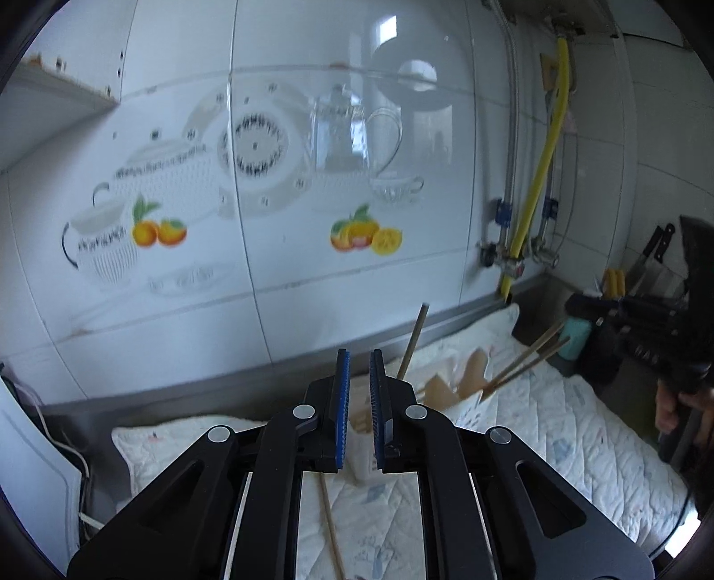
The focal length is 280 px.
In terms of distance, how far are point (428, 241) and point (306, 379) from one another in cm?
25.7

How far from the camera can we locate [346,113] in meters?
0.26

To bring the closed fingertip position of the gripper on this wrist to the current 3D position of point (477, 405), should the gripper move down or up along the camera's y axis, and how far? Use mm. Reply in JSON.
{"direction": "down", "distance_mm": 103}

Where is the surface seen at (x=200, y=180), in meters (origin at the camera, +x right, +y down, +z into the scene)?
(-0.159, -0.108, 0.225)

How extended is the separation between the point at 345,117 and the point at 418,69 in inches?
4.98

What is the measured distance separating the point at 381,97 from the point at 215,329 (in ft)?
1.12

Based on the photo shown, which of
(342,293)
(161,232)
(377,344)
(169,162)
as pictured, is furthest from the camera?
(377,344)

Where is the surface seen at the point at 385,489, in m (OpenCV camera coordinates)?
(0.033, 0.260, 0.284)

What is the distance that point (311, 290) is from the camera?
335 mm

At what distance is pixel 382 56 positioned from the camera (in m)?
0.24

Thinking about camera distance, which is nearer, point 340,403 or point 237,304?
point 340,403

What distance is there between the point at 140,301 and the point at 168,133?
0.609ft

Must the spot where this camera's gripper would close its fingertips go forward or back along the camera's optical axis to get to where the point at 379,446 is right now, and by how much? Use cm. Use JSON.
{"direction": "back", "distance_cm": 6.3}

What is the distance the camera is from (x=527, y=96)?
34.3 cm

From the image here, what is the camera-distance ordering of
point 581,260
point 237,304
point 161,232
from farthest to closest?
point 581,260 > point 237,304 > point 161,232

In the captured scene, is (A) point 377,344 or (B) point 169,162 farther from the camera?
(A) point 377,344

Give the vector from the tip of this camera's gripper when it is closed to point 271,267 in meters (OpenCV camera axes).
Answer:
(-0.100, -0.058, 0.169)

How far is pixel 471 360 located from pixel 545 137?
1.533ft

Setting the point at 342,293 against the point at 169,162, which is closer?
the point at 169,162

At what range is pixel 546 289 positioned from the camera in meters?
0.57

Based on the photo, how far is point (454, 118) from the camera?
0.31 metres

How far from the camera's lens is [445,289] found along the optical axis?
1.437 ft

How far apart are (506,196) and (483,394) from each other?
29.3 cm

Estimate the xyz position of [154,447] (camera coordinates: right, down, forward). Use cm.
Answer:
(-30.4, 23.5, 26.8)

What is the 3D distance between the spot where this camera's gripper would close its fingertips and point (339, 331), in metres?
0.25

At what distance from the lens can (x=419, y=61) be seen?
0.839ft

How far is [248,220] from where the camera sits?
26.6 centimetres
